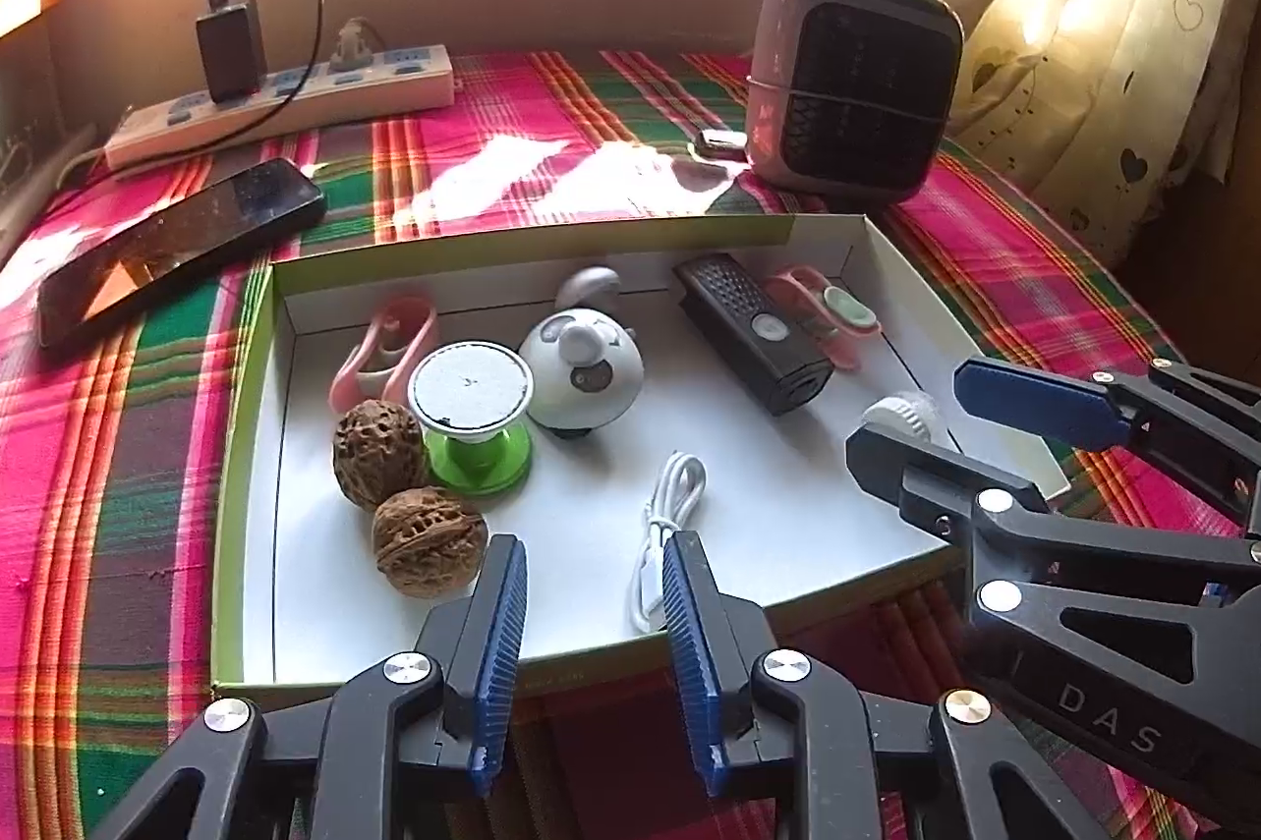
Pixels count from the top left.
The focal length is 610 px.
Is a gripper opening of 0.07 m too small to fit around the white round lid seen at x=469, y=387? True or false?
False.
On the screen, to get to the white round lid, which vertical direction does the white power strip need to take?
Down.
Which way sideways should the white power strip move so that it sits halfway across the photo horizontally?
Right.
camera-relative depth of the white round lid versus the white power strip: closer or farther?
Closer.
